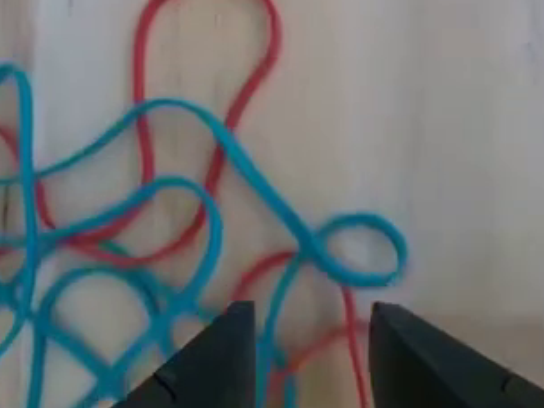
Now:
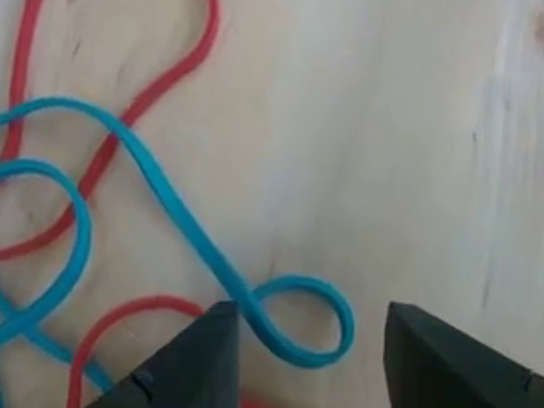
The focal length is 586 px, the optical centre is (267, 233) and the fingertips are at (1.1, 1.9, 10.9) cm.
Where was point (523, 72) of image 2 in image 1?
out of view
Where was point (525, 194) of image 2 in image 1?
out of view
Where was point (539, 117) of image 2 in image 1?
out of view
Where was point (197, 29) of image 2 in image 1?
[265, 39]
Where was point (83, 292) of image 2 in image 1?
[222, 267]
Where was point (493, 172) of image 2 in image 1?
out of view
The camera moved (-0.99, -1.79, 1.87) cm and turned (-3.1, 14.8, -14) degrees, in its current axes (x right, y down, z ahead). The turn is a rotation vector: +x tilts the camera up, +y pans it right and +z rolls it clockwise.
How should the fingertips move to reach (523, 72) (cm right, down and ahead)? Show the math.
In image 1: out of view, so can't triangulate
Estimated depth: about 12.3 cm
Right of the camera = (x - centre x) * depth / focal length = (523 - 267) * 12.3 / 586 = 5.4 cm
Down from the camera = (y - centre y) * depth / focal length = (72 - 233) * 12.3 / 586 = -3.4 cm
Offset = (right, down, depth) - fingertips = (5.4, -3.4, 12.3) - (1.1, 1.9, 10.9) = (4.3, -5.3, 1.4) cm
Between the fingers? no
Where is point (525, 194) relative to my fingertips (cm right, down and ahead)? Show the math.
In image 1: out of view, so can't triangulate
Estimated depth: about 12.1 cm
Right of the camera = (x - centre x) * depth / focal length = (525 - 267) * 12.1 / 586 = 5.3 cm
Down from the camera = (y - centre y) * depth / focal length = (194 - 233) * 12.1 / 586 = -0.8 cm
Offset = (right, down, depth) - fingertips = (5.3, -0.8, 12.1) - (1.1, 1.9, 10.9) = (4.2, -2.7, 1.2) cm
Between the fingers? no
